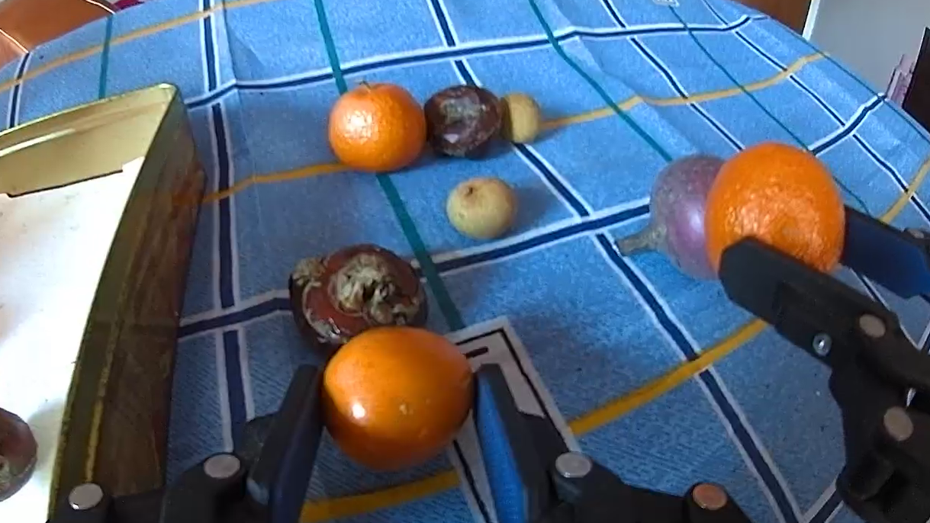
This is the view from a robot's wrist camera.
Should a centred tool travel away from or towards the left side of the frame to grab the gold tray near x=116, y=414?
Towards
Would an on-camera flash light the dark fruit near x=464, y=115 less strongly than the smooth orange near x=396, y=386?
Yes
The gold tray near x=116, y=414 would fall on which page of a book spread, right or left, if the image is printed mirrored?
Right
